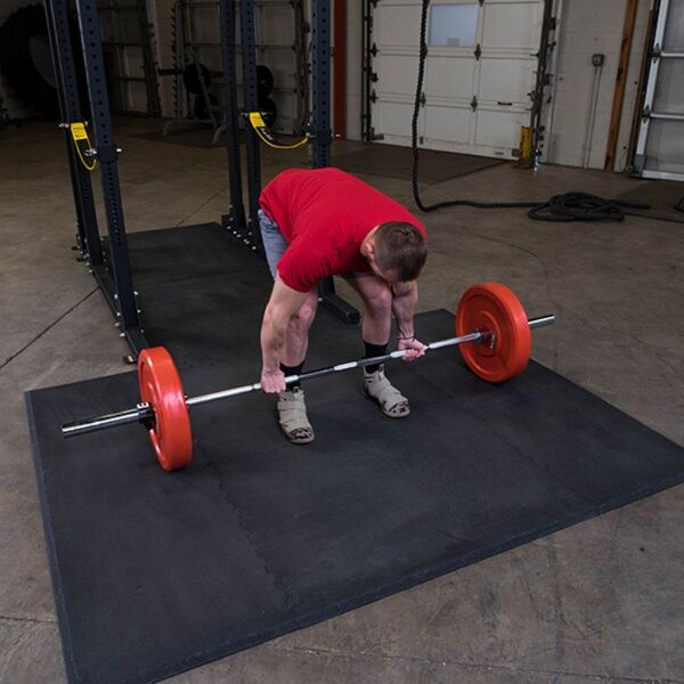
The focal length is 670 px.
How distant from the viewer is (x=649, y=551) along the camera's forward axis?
1784 millimetres

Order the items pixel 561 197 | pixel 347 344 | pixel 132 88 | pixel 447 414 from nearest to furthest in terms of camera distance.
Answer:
pixel 447 414
pixel 347 344
pixel 561 197
pixel 132 88

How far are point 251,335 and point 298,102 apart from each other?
18.7 ft

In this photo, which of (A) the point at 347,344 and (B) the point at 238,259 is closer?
(A) the point at 347,344

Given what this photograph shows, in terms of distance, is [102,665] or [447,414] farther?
[447,414]

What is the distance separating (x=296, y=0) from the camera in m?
7.55

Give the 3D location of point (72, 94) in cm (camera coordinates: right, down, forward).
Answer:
(-130, -119, 322)

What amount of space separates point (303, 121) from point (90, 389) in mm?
6081

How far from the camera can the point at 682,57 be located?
5.40 metres

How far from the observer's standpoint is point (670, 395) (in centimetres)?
253

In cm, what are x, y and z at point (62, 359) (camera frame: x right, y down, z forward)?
(-118, 7, 283)

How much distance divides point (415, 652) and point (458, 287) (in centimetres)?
235

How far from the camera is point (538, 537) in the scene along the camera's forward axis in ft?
5.97

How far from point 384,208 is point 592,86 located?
16.8ft

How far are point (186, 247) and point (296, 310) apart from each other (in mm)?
2430

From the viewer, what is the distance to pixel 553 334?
10.0ft

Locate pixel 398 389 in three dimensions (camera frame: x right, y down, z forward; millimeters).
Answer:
(215, 180, 2551)

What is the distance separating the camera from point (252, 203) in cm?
402

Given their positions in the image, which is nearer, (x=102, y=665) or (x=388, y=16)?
(x=102, y=665)

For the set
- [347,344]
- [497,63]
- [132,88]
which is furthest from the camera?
[132,88]

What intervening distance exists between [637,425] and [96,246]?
291cm

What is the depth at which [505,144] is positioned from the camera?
22.2 ft

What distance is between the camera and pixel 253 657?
4.92 ft
